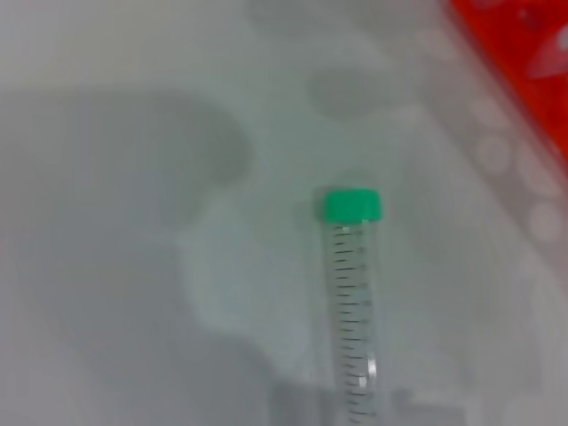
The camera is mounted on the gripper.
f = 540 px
1. Need to know if point (368, 41) is further from the camera than point (89, 256). Return JSON.
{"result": true}
2. depth from camera for point (226, 31)
[cm] Return JSON.
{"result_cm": 21.4}
3. Work out how far point (496, 16) is from the camera's viewpoint. [cm] Return JSON.
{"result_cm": 22.8}
4. How long would a straight line from point (210, 133) to point (496, 16) be, in cm? Return JSON.
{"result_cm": 12.9}
5. Give me the depth of point (210, 133). [cm] Return JSON.
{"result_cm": 20.8}
6. What distance is point (493, 249) from the camera at, in cm? Return JSON.
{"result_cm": 23.2}
